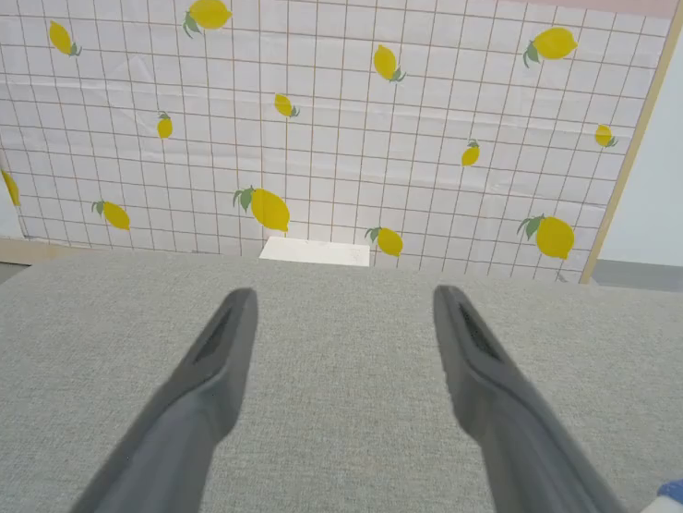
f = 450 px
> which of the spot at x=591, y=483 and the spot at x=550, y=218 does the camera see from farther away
The spot at x=550, y=218
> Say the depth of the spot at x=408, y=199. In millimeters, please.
About 934 mm
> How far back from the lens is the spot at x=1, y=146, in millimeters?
About 927 mm
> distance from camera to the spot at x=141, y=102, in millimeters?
About 871 mm
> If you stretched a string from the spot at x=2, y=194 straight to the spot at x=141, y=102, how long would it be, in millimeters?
About 424 mm
